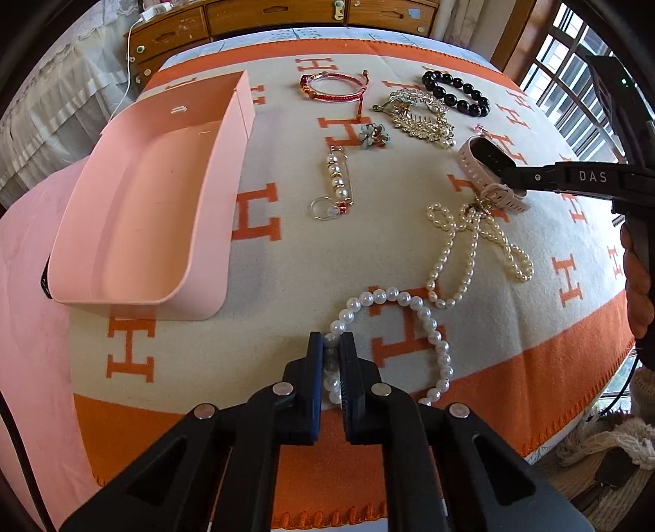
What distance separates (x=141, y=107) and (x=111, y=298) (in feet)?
0.533

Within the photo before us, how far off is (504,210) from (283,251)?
17.4 centimetres

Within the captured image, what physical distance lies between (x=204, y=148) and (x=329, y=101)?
118 mm

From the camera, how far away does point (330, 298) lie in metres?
0.135

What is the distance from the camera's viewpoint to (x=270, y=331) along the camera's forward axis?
12.9 cm

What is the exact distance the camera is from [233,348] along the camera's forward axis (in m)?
0.125

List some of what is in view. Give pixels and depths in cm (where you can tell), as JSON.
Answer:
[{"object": "thin pearl necklace", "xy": [470, 249]}, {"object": "pink box", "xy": [155, 196], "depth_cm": 15.1}, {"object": "large pearl bracelet", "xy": [425, 323]}, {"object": "orange-and-cream blanket", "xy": [287, 261], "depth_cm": 14.1}]

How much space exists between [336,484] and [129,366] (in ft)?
0.465

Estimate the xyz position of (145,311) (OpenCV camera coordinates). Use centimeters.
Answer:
(-8.7, 1.6, 9.9)

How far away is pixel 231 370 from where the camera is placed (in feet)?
0.397

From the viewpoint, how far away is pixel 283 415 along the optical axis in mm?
71

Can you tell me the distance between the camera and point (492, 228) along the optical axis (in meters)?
0.154

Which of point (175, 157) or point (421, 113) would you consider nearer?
point (175, 157)

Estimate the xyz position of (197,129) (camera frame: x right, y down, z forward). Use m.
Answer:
(-0.113, -0.130, 0.173)

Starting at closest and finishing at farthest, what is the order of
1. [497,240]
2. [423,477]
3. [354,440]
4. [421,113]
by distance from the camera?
[423,477], [354,440], [497,240], [421,113]

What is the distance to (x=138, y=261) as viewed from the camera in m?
0.135

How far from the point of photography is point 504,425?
0.112 metres
